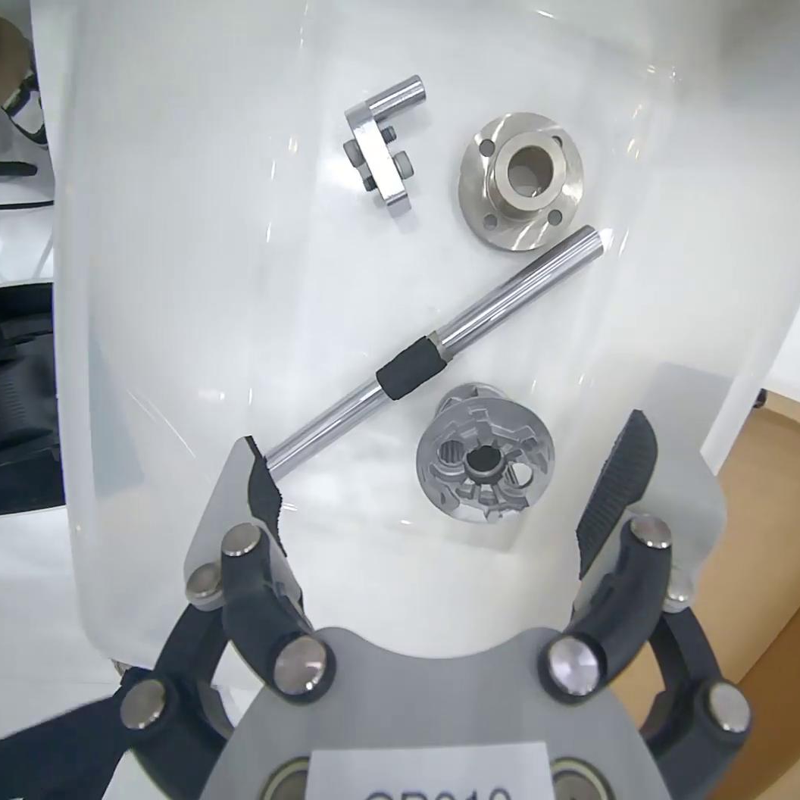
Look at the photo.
The round flange near [520, 179] is approximately 59 mm in width.
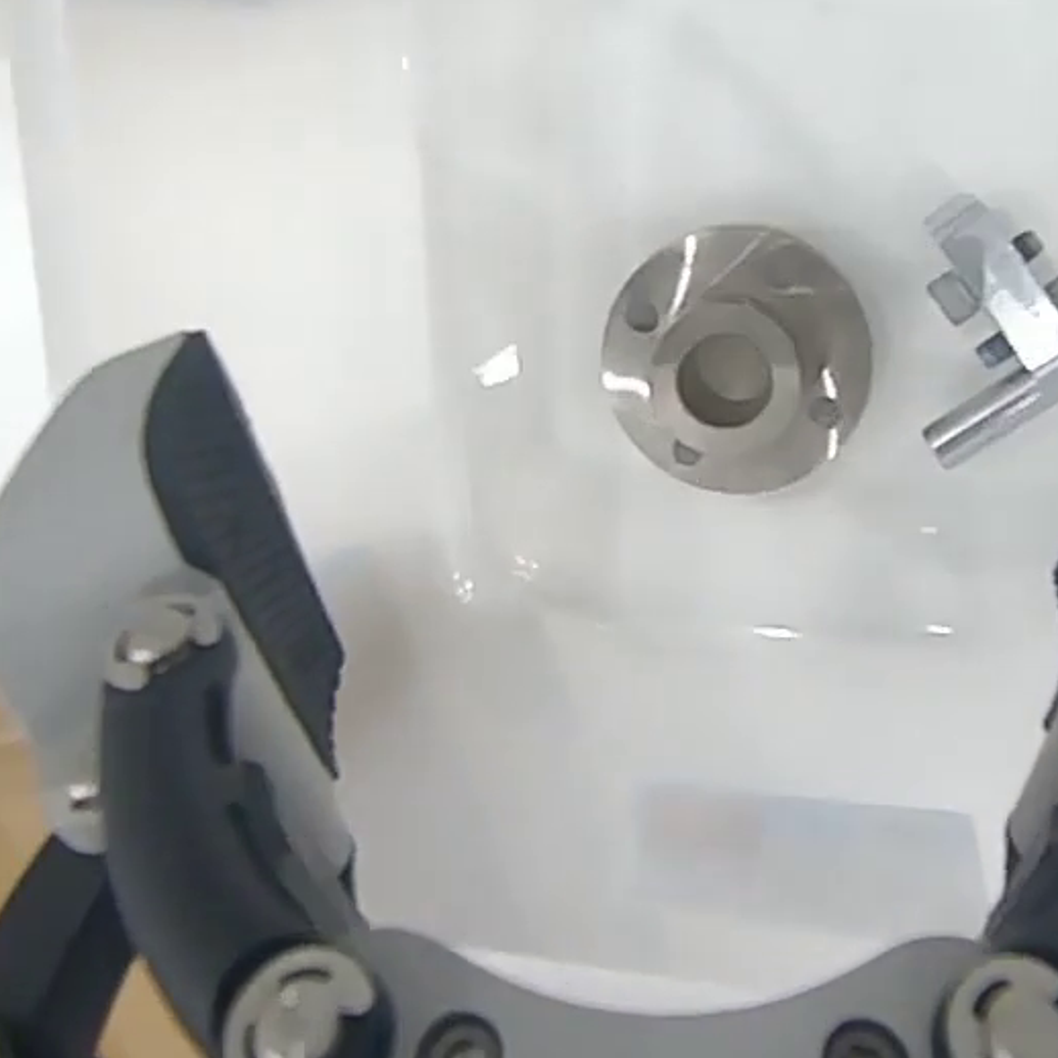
The round grey metal flange near [736, 338] is approximately 52 mm in width.
